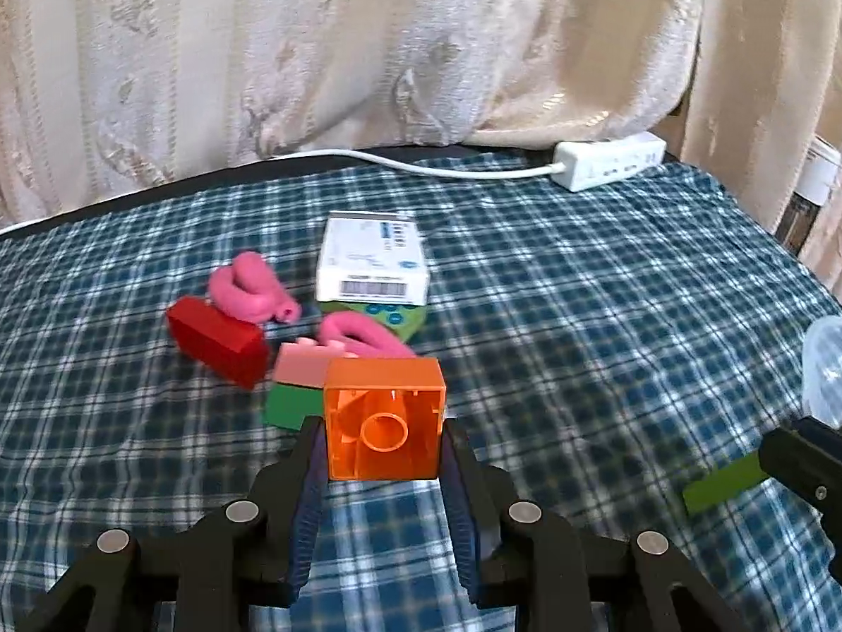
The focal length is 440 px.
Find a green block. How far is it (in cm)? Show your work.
Position in the image: (291, 402)
Edges: (291, 429), (297, 386)
Apparent size = √((297 − 291)² + (429 − 386)²) = 43 px
True size ≈ 1.9 cm
Depth = focal length × true size ÷ apparent size = 440 × 1.9 ÷ 43 = 19.4 cm
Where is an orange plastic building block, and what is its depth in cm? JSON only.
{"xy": [385, 409], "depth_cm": 11.0}
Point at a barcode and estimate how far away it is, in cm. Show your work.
Position in the image: (353, 287)
Edges: (340, 288), (406, 289)
Apparent size = √((406 − 340)² + (289 − 288)²) = 66 px
True size ≈ 3.7 cm
Depth = focal length × true size ÷ apparent size = 440 × 3.7 ÷ 66 = 24.7 cm
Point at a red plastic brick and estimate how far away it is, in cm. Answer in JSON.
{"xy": [231, 344], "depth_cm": 21.5}
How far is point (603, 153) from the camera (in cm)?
38.0
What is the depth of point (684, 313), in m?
0.26
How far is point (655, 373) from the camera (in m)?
0.23
